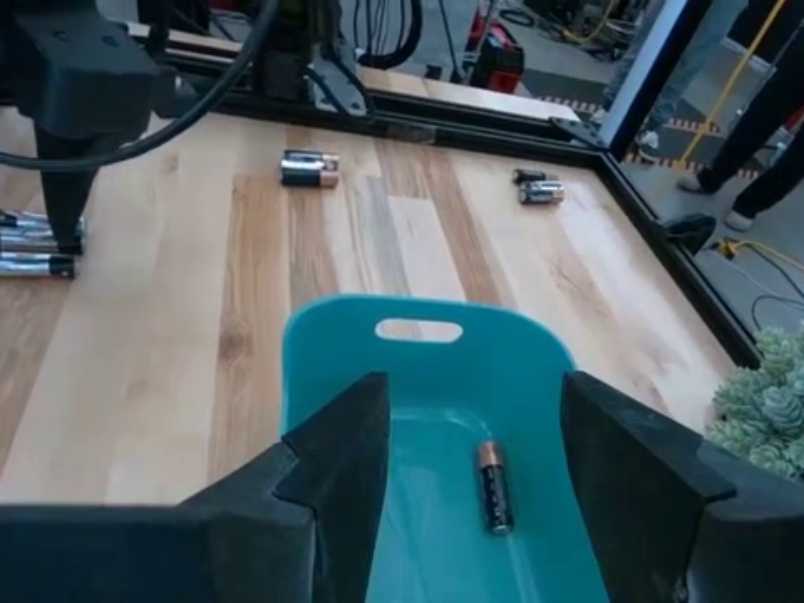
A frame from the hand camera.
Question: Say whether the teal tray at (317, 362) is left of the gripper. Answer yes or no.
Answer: yes

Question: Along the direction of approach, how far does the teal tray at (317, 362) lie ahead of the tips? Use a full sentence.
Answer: Moving straight along its axis, the tool tip reaches the level of the teal tray at (317, 362) after 6.0in.

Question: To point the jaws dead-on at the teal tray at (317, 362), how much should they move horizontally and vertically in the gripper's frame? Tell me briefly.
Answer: The gripper should go 2.5in left and 2.7in down.

